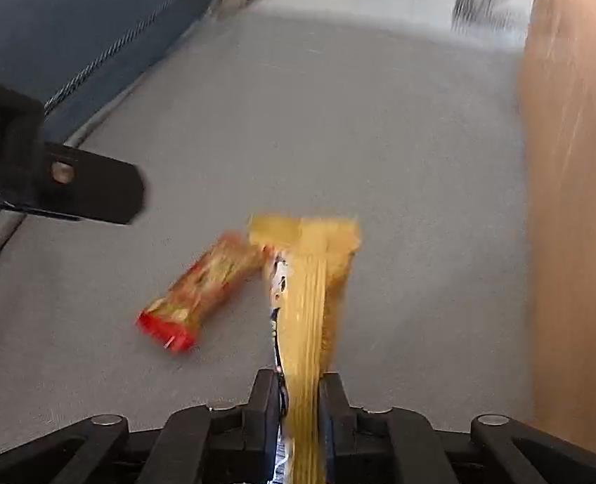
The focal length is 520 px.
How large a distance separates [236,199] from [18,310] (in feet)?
0.47

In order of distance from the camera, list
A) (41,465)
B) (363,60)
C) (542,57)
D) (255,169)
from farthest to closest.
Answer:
(363,60), (255,169), (542,57), (41,465)

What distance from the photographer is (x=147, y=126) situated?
37.4cm

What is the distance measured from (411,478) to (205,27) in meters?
0.50

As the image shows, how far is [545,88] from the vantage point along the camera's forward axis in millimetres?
256

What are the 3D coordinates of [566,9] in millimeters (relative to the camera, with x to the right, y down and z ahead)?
(127, -112, 209)

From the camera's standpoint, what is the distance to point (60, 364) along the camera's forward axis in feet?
0.77

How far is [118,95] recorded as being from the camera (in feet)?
1.28

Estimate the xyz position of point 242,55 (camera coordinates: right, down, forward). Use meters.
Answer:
(-0.047, -0.158, 0.425)

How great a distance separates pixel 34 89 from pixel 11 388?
18.4 centimetres

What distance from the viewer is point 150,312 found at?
23.1cm

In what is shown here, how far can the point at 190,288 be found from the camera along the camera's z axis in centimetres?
23.8

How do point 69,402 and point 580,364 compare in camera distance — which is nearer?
point 580,364

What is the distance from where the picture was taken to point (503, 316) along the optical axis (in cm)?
23.8

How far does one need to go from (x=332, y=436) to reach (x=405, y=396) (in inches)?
5.22

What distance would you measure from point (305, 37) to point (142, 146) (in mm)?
180

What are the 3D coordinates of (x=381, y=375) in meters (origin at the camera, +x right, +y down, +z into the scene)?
(0.037, 0.058, 0.223)

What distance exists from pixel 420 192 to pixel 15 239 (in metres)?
0.25

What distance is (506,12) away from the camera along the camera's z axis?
468 mm

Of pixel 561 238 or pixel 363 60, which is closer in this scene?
pixel 561 238

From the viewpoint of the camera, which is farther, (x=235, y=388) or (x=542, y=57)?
(x=542, y=57)

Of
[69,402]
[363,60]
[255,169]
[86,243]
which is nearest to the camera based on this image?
[69,402]

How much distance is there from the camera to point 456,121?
13.59 inches
